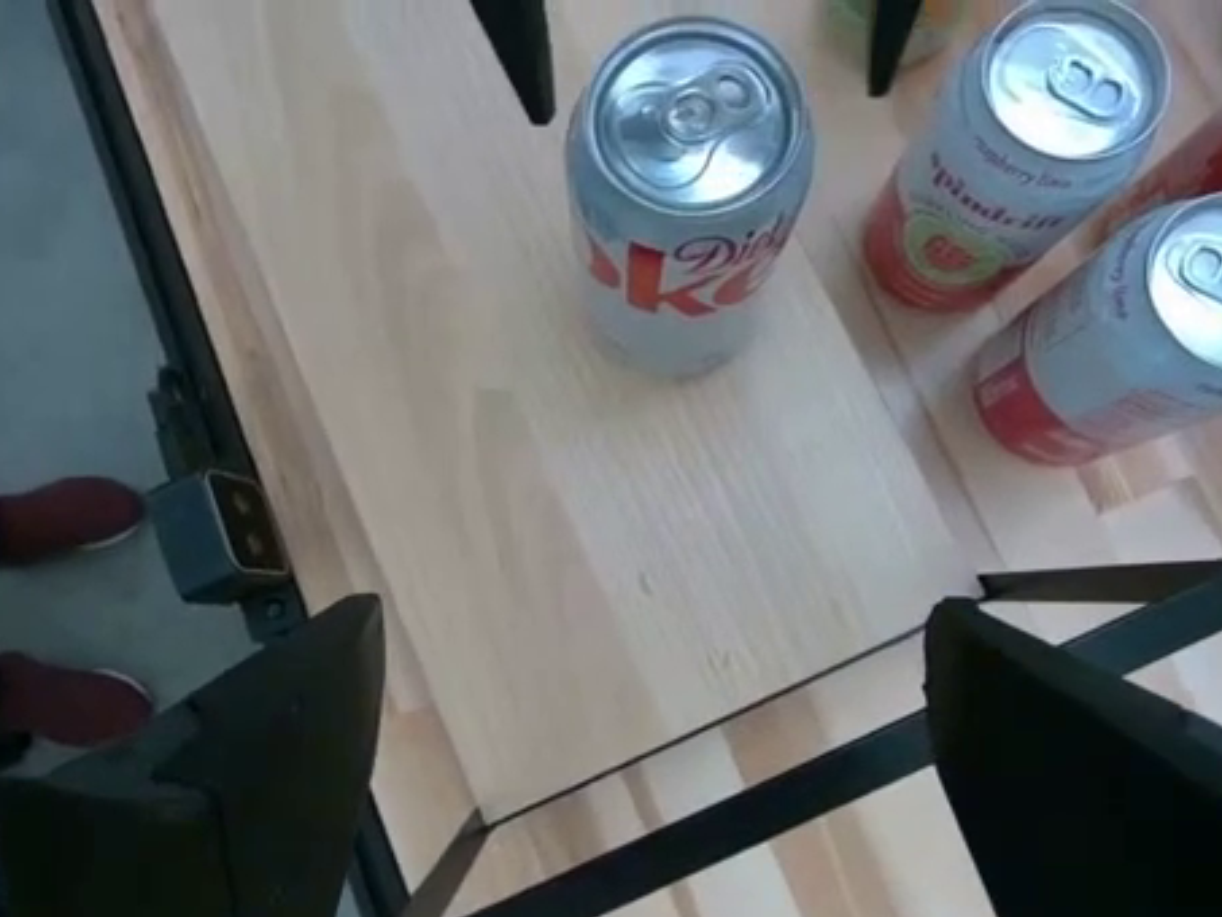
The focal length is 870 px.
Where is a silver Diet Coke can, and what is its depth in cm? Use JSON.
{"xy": [691, 187], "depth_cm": 21.9}
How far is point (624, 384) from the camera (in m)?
0.33
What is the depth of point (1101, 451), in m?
0.32
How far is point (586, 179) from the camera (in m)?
0.22
